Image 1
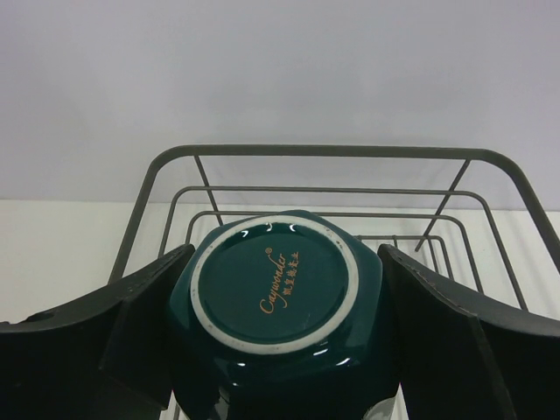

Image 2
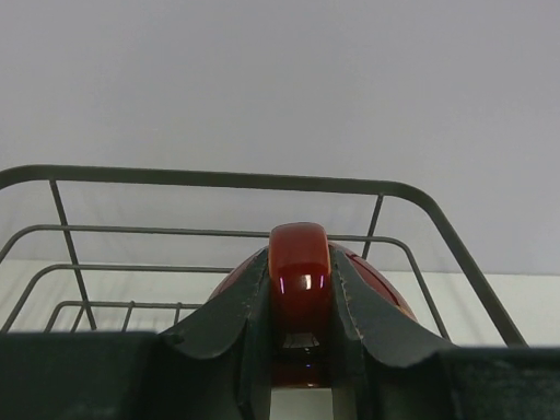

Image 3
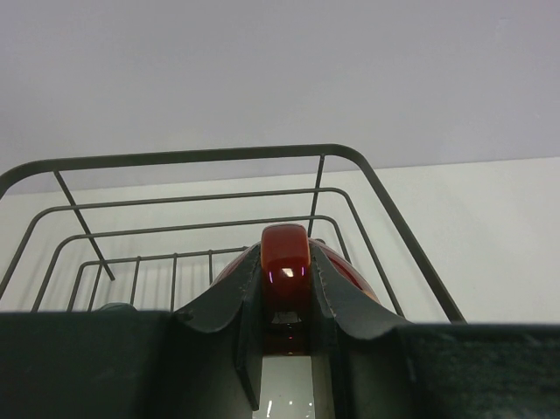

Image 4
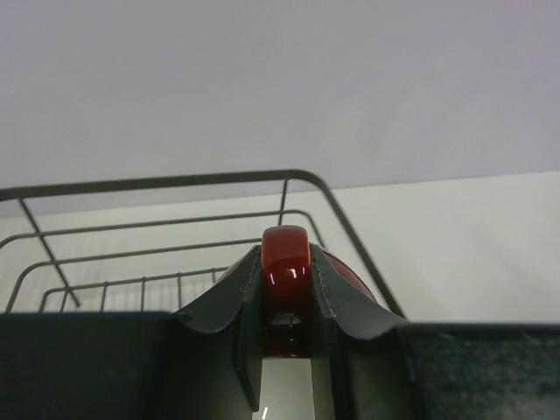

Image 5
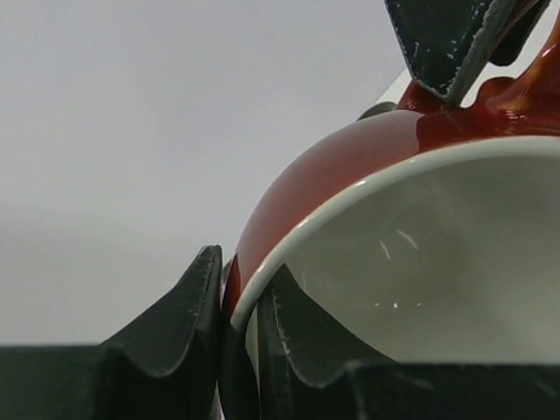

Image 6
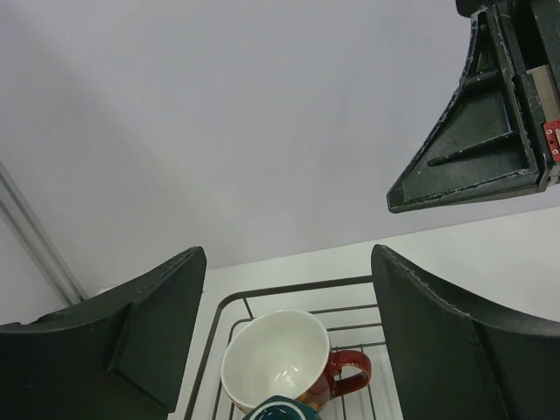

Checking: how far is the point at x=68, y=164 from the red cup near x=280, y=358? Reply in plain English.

As the crow flies, the point at x=68, y=164 to the red cup near x=280, y=358 is 0.453 meters.

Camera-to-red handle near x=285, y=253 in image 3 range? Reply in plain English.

The range from the camera to the red handle near x=285, y=253 in image 3 is 0.116 meters.

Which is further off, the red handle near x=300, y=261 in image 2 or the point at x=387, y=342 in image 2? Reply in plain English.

In terms of distance to the camera, between the red handle near x=300, y=261 in image 2 and the point at x=387, y=342 in image 2 the larger belongs to the red handle near x=300, y=261 in image 2.

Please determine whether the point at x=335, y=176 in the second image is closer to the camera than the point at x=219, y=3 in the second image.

no

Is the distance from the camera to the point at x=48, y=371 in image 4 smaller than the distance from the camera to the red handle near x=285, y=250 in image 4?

yes

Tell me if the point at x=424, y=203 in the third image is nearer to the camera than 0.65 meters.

yes

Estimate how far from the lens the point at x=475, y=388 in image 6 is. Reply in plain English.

The point at x=475, y=388 in image 6 is at a depth of 0.066 meters.

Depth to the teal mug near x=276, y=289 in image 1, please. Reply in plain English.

From the lens, the teal mug near x=276, y=289 in image 1 is about 0.093 meters away.

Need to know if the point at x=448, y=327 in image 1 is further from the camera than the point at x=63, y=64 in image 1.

no

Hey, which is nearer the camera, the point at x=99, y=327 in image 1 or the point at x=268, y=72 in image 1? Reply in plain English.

Between the point at x=99, y=327 in image 1 and the point at x=268, y=72 in image 1, the one more in the foreground is the point at x=99, y=327 in image 1.

